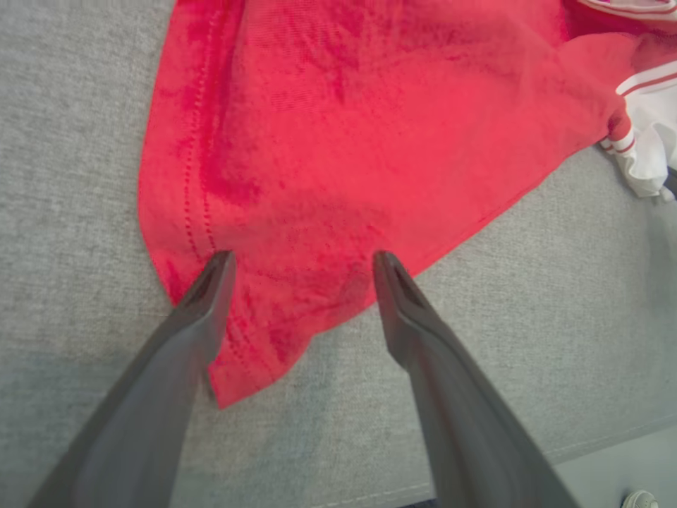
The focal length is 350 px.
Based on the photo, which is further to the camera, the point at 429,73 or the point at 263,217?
the point at 429,73

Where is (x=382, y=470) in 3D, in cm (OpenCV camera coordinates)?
(1.6, 8.0, 13.1)

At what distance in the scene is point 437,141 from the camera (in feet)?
0.452

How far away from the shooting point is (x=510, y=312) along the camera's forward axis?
0.562ft

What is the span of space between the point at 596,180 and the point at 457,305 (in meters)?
0.159

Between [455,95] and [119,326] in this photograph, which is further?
[455,95]

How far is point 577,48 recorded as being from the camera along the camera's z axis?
21.8cm

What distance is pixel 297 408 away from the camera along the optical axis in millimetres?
114

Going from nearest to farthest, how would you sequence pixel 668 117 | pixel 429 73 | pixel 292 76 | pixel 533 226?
pixel 292 76 < pixel 429 73 < pixel 533 226 < pixel 668 117

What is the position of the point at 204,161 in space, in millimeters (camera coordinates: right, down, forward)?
(-39, -28, 97)

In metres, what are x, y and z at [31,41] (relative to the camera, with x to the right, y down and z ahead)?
(-0.082, -0.058, 0.077)

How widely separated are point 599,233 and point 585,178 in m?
0.035

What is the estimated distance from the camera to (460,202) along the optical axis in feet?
0.482

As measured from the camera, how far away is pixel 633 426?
9.51 inches

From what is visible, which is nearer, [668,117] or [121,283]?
[121,283]

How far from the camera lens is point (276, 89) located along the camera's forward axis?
10.3cm

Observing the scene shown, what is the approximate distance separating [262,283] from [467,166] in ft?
0.325

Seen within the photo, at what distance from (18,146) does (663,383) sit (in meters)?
0.393

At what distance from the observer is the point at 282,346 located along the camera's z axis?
0.109m

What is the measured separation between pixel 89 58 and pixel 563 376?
250 mm

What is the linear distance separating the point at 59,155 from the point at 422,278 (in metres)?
0.130

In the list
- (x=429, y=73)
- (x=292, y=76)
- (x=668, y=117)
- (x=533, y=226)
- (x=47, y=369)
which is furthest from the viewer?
(x=668, y=117)

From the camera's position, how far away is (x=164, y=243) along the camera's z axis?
9.1 cm
